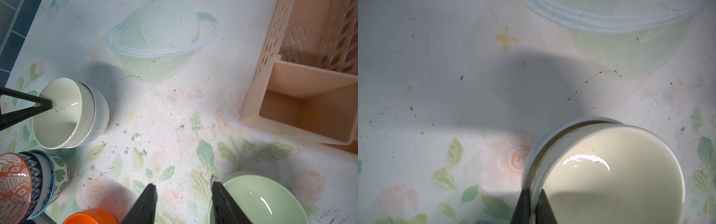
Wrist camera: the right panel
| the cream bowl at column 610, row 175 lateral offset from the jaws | right 7.6cm |
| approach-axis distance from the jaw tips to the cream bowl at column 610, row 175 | 2.5cm |
